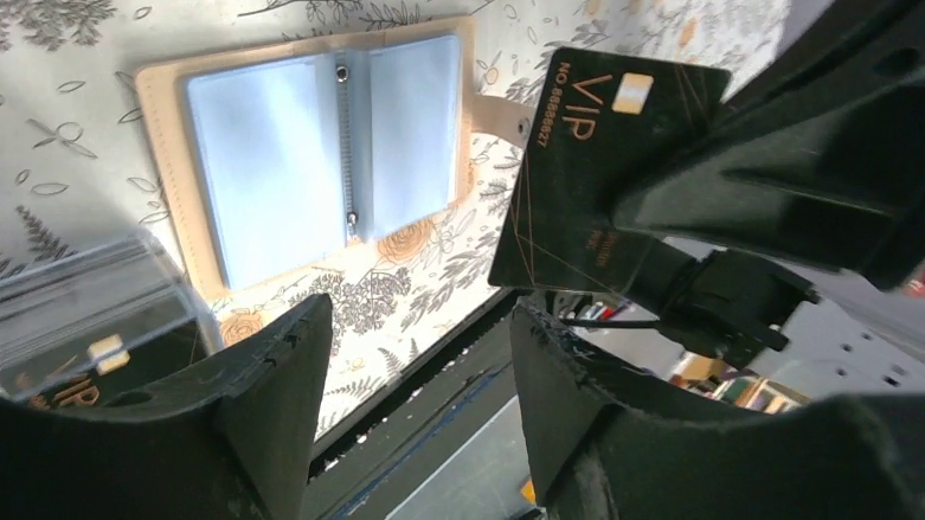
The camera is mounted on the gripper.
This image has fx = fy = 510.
> how far is the card holder at <327, 135> in front of gripper along the direction its pointing
(A) 45 millimeters (B) 95 millimeters (C) 198 millimeters
(B) 95 millimeters
> Based on this wrist cam shot, is the card holder at <327, 135> left of where the TCP is now?
(A) No (B) Yes
(B) Yes
> Left or right of the gripper: the black VIP card at <627, 106>?
(A) left (B) right
(B) right
> What distance along the pointing axis separates the jaws from the black VIP card at <627, 106>?
(A) 45 millimeters (B) 89 millimeters
(A) 45 millimeters
